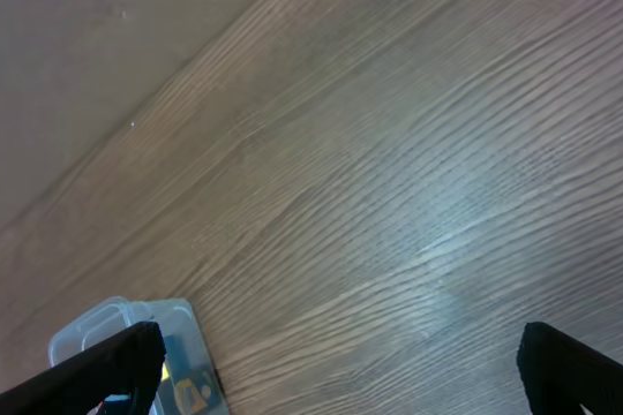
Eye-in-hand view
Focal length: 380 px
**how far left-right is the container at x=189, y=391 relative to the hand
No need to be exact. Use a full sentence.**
I need to move sideways to line up with the container, and the move is 16 cm left.

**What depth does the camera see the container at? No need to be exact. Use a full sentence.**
The camera's distance to the container comes out to 40 cm.

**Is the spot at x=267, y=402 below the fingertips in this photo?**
Yes.

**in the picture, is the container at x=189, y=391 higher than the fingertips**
No.

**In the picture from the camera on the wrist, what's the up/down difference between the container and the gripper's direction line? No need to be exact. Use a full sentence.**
In tool coordinates, the vertical delta from the gripper's pointing axis to the container is 28 cm down.

